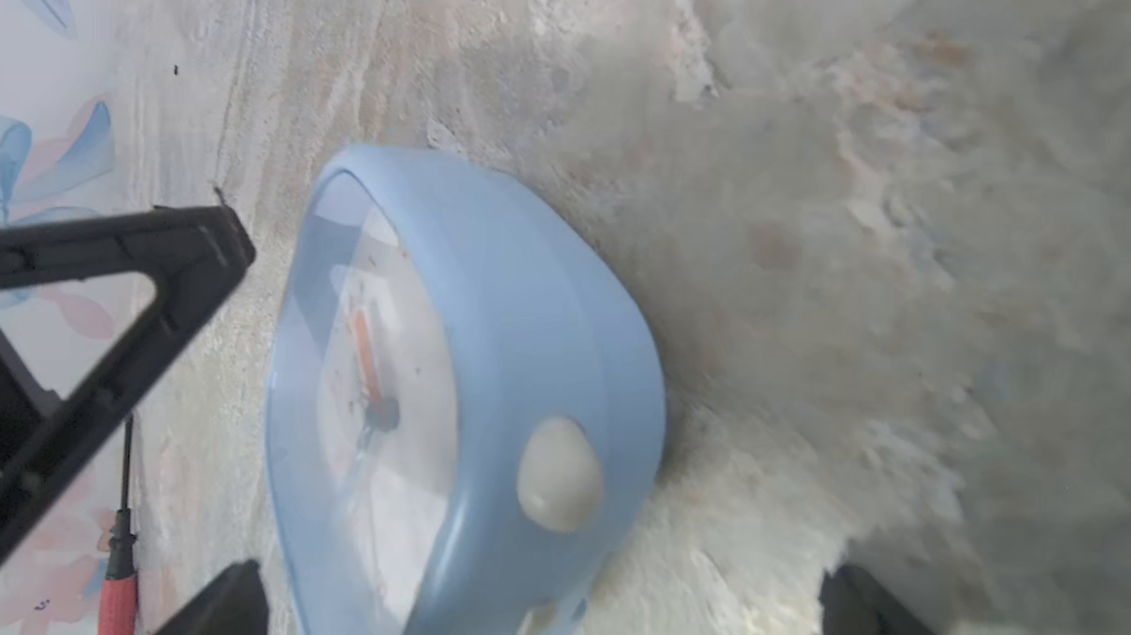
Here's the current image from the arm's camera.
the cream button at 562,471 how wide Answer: 1.2 centimetres
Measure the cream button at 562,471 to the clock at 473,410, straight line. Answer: 1.5 centimetres
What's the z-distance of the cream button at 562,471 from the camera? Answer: 8.8 centimetres
